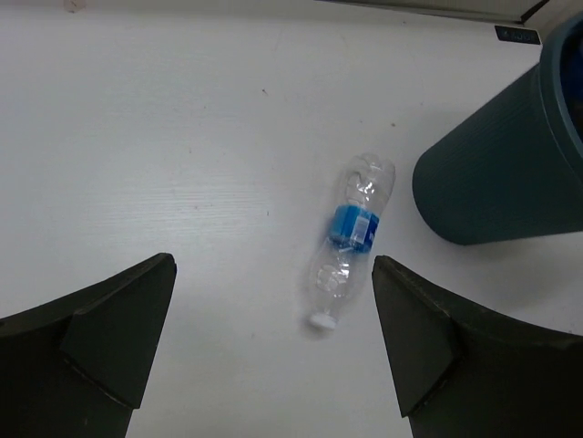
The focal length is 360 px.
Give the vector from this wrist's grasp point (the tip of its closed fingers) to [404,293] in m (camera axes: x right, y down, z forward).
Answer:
(0.042, 0.005, -0.041)

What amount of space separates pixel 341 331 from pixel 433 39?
52.3 cm

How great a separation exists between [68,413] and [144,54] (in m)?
0.485

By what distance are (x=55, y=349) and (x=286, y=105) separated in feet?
1.552

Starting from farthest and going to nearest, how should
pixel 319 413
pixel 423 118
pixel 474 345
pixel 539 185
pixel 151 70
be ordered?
pixel 423 118 > pixel 151 70 > pixel 319 413 > pixel 539 185 > pixel 474 345

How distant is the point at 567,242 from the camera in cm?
59.5

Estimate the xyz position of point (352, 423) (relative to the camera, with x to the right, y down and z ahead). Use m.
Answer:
(0.082, 0.243, 0.429)

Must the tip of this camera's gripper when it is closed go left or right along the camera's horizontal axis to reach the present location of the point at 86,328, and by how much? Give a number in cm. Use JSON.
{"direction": "left", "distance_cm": 4.3}

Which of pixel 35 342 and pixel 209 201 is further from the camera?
pixel 209 201

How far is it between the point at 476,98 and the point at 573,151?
37.7 cm

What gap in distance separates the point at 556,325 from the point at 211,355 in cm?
52.1

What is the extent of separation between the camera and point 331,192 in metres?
0.493

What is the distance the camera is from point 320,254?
0.438 m

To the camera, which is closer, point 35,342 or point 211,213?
point 35,342

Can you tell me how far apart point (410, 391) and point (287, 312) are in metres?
0.341

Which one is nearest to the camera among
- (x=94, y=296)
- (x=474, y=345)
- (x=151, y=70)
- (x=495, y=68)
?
(x=474, y=345)

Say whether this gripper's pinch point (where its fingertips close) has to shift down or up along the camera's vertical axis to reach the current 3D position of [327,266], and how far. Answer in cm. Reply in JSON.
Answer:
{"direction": "down", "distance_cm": 3.6}

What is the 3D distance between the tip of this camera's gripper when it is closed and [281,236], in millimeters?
309

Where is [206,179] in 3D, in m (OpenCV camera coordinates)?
(-0.098, -0.054, 0.449)

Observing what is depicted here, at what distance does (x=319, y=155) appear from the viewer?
501mm

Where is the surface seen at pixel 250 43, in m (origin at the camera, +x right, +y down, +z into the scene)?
(-0.049, -0.258, 0.513)

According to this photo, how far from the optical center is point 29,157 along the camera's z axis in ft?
1.310

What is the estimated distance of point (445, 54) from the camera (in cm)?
62.0

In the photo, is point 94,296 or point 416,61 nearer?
point 94,296

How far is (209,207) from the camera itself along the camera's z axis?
44.1 centimetres

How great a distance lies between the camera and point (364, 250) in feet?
1.419

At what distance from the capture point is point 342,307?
0.455 meters
